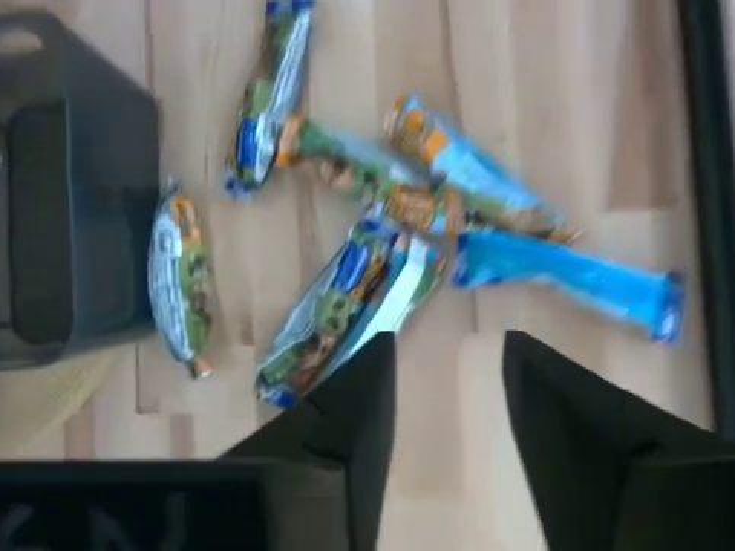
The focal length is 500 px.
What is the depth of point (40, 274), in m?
0.346
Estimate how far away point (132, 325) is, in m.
0.306
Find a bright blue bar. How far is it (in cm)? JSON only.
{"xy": [576, 274], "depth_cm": 26.8}
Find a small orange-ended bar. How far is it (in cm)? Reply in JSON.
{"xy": [182, 279], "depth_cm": 31.5}
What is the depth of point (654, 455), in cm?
5.9
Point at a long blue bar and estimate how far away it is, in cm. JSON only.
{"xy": [270, 94], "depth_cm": 31.1}
